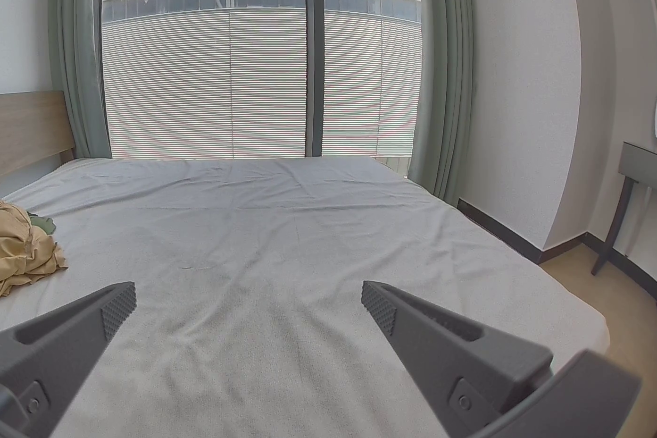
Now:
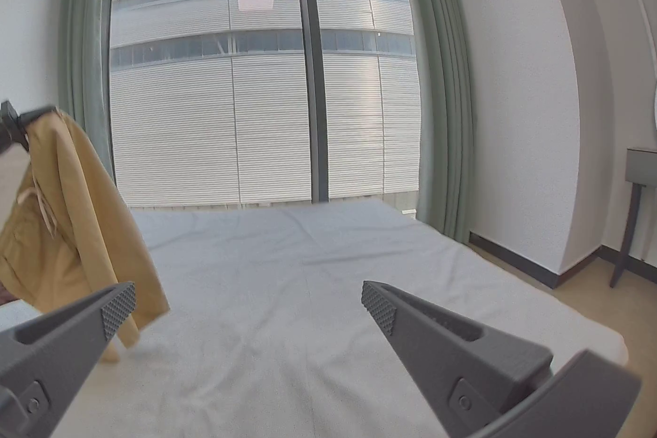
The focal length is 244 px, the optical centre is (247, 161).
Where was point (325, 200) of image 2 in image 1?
[318, 155]
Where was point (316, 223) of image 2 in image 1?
[308, 174]
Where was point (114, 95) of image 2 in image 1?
[108, 46]
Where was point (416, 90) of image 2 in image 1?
[416, 56]
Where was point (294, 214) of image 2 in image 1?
[286, 165]
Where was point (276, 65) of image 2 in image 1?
[275, 22]
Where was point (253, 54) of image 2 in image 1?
[251, 9]
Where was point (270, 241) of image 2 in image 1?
[261, 191]
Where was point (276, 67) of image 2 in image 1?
[275, 23]
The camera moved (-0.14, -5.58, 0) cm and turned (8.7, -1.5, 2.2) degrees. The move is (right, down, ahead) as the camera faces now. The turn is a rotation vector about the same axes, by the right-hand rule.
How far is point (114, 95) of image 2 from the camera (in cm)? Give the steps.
In image 1: (108, 46)
Lens distortion: too large to triangulate
Depth ≈ 157.7 cm
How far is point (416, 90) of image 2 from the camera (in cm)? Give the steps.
In image 1: (416, 56)
Lens distortion: too large to triangulate
Depth ≈ 142.5 cm
